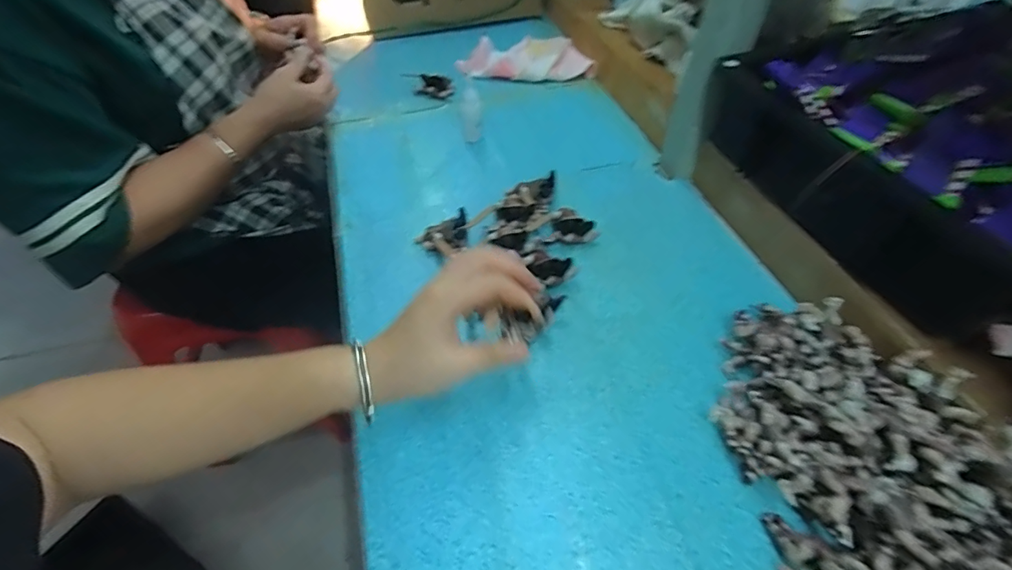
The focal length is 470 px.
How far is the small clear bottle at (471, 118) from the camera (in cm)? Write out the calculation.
Endpoints: (471, 86), (471, 142)
Real span ≈ 7.3 cm
Span in the image = 142 - 86 = 56 px
Depth = focal length · real span / span in the image = 470 · 7.3 / 56 = 61.3 cm
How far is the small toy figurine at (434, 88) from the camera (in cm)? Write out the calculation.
Endpoints: (415, 90), (453, 92)
Real span ≈ 5.7 cm
Span in the image = √((453 - 415)² + (92 - 90)²) = 38 px
Depth = focal length · real span / span in the image = 470 · 5.7 / 38 = 70.5 cm
